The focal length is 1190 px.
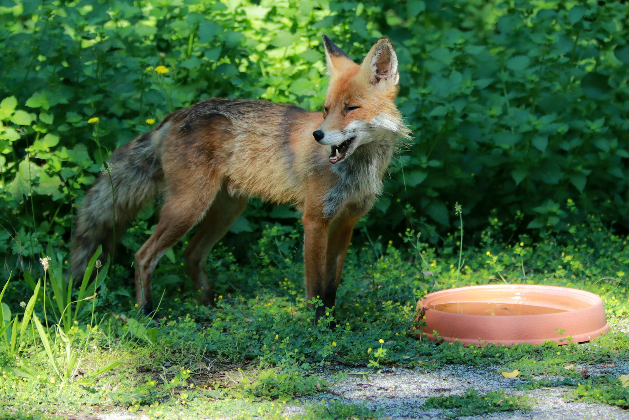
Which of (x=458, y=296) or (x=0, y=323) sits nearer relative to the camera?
(x=0, y=323)

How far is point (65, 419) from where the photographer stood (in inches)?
217

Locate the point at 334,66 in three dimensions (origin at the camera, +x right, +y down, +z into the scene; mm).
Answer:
(142, -1017, 8398)

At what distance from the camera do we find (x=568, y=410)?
578cm

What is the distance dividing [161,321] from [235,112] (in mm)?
1895

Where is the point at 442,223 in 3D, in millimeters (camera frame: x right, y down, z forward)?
(1273, 137, 11758)

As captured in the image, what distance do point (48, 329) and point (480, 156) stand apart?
5961 mm

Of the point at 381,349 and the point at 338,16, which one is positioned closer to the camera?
the point at 381,349

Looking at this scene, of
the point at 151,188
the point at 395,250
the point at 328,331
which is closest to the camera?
the point at 328,331

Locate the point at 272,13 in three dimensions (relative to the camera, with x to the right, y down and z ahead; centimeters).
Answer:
(-49, -228, 1378)

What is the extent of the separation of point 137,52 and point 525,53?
432 centimetres

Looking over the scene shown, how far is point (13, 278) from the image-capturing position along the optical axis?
989cm

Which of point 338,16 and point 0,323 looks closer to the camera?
point 0,323

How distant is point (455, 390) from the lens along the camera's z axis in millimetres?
6441

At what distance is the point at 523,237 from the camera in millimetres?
11812

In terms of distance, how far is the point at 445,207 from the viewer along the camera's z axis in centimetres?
1198

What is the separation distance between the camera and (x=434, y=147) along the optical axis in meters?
11.9

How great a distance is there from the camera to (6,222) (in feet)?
32.4

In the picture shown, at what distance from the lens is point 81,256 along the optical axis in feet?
30.4

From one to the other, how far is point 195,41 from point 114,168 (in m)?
2.93

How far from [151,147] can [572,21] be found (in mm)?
4616

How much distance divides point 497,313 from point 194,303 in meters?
2.48

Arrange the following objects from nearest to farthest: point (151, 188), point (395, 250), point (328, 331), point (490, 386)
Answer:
point (490, 386)
point (328, 331)
point (151, 188)
point (395, 250)
